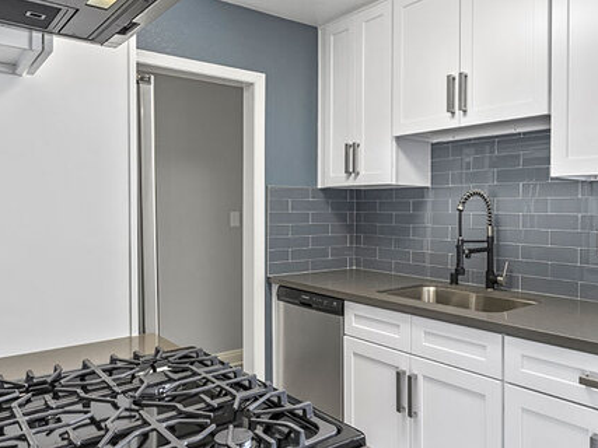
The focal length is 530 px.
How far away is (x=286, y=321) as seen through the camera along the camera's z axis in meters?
2.96

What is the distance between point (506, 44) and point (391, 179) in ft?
2.93

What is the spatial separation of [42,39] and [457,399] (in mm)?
1777

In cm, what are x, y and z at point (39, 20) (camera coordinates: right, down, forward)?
(-54, -43, 116)

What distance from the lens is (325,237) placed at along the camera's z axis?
329 centimetres

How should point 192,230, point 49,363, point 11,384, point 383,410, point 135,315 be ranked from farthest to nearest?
point 192,230 > point 383,410 > point 135,315 > point 49,363 > point 11,384

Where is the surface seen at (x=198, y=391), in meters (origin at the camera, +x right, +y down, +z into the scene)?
(-0.20, 0.34, 1.11)

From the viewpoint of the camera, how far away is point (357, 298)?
2.43 metres

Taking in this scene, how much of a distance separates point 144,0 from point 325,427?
0.87m

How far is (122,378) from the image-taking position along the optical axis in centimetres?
125

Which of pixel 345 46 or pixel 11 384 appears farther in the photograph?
pixel 345 46

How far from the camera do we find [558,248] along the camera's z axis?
226 centimetres

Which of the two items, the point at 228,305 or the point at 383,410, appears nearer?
the point at 383,410

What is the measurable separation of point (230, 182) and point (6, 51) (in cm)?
306

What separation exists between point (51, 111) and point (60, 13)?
2.36 feet

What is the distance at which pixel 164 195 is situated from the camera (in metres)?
4.27

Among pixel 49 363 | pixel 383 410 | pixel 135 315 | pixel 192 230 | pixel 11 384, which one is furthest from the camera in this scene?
pixel 192 230

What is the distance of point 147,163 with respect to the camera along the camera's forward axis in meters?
2.55

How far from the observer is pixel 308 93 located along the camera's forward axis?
10.5 feet

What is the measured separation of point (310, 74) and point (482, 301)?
169 cm

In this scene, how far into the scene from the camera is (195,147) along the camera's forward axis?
439 centimetres

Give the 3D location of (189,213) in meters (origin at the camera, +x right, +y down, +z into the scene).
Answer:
(-0.86, -0.09, 4.36)
